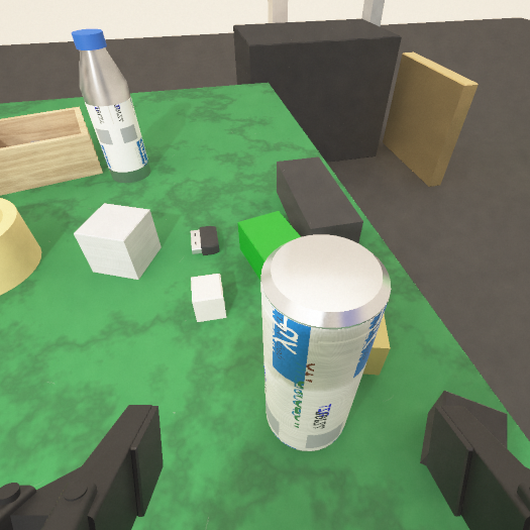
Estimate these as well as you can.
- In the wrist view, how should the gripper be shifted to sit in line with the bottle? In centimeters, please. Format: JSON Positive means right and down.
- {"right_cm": -18.3, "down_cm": -16.5}
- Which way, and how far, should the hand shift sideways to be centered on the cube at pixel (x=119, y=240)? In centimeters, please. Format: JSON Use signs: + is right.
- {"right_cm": -13.4}
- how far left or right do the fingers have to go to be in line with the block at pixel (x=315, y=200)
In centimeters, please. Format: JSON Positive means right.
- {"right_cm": 3.7}
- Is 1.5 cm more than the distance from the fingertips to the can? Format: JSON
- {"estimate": false}
